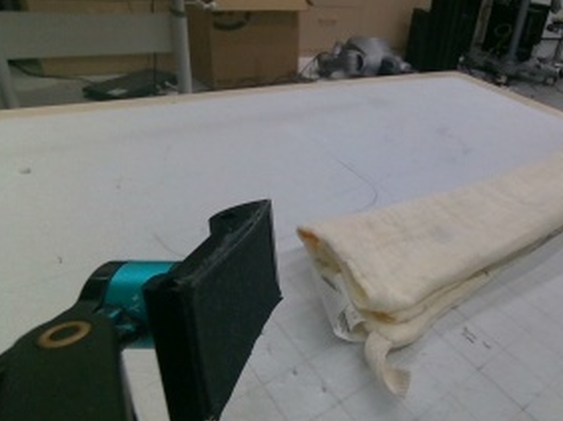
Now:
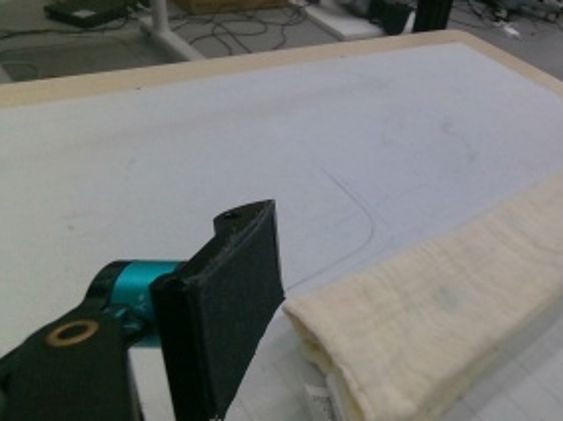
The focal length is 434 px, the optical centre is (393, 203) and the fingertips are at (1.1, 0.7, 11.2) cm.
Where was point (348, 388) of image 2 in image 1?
[352, 276]
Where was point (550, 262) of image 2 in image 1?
[534, 209]
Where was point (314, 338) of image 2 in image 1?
[324, 251]
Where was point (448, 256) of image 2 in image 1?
[442, 206]
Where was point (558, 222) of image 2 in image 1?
[542, 189]
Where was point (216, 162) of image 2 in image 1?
[241, 150]
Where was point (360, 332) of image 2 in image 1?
[364, 248]
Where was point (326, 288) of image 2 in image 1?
[335, 218]
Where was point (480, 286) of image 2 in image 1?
[470, 226]
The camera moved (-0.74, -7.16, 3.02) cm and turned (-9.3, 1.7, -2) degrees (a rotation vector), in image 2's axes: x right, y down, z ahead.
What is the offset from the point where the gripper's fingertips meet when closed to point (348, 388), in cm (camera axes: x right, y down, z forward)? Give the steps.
Match in image 1: (352, 276)
Lens distortion: small
With the camera's turn undone = (352, 276) rotated by (9.3, -1.7, 2) degrees = (338, 203)
Parallax in y = 203 - 388 = -185 px
Pixels from centre = 203 - 203 = 0 px
Depth = (focal length × move down - pixels from centre × move ahead) / parallax = (434 × (-7.16) - 0 × 3.02) / (-185) = (-3107.44 - 0) / (-185) = -3107.44 / (-185) = 16.8 cm
Right of the camera = (x - centre x) × depth / focal length = (348 - 393) × 16.8 / 434 = -1.7 cm
Down from the camera = (y - centre y) × depth / focal length = (388 - 203) × 16.8 / 434 = 7.2 cm
Offset = (right, down, depth) - fingertips = (-1.7, 7.2, 16.8) - (1.1, 0.7, 11.2) = (-2.8, 6.5, 5.6) cm
Between the fingers? no
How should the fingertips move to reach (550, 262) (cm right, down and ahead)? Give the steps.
Match in image 1: (534, 209)
Lens distortion: small
With the camera's turn undone = (534, 209) rotated by (9.3, -1.7, 2) degrees = (522, 143)
Parallax in y = 143 - 262 = -119 px
Pixels from centre = 143 - 203 = -60 px
Depth = (focal length × move down - pixels from centre × move ahead) / parallax = (434 × (-7.16) - (-60) × 3.02) / (-119) = (-3107.44 - (-181.2)) / (-119) = -2926.24 / (-119) = 24.6 cm
Right of the camera = (x - centre x) × depth / focal length = (550 - 393) × 24.6 / 434 = 8.9 cm
Down from the camera = (y - centre y) × depth / focal length = (262 - 203) × 24.6 / 434 = 3.3 cm
Offset = (right, down, depth) - fingertips = (8.9, 3.3, 24.6) - (1.1, 0.7, 11.2) = (7.8, 2.6, 13.4) cm
Between the fingers? no
